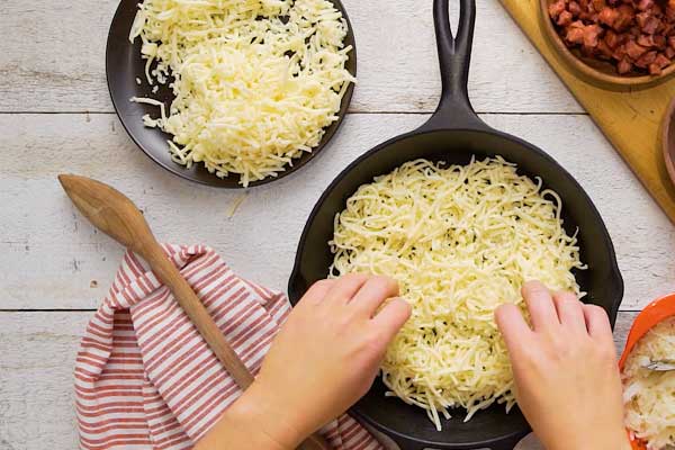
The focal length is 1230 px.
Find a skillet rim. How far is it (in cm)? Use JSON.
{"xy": [487, 131], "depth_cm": 101.8}
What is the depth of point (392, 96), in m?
1.12
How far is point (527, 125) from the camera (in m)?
1.11
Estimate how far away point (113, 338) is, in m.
1.11
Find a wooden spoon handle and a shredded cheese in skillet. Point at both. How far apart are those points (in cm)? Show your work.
Wooden spoon handle: at (197, 314), depth ~ 107.5 cm
Shredded cheese in skillet: at (453, 272), depth ~ 101.8 cm
Gap in the image plane ~ 22.3 cm
Depth gap = 107.5 - 101.8 = 5.7 cm
Distance = sqrt(gap in the image plane**2 + depth gap**2) = sqrt(22.3**2 + 5.7**2) = 23.0 cm
